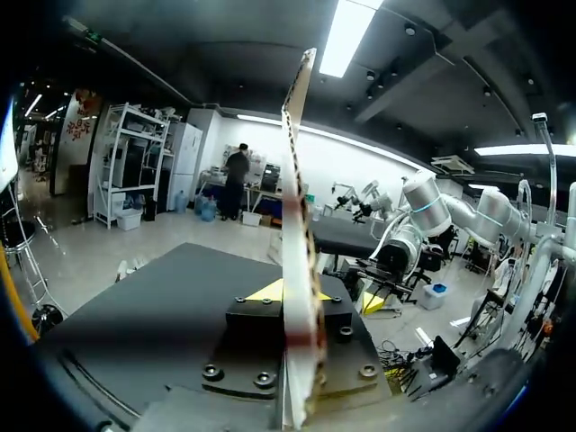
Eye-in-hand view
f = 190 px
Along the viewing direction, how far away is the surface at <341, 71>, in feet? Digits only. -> 5.4
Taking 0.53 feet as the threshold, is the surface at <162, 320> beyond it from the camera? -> yes
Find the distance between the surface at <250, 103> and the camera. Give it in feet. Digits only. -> 13.7
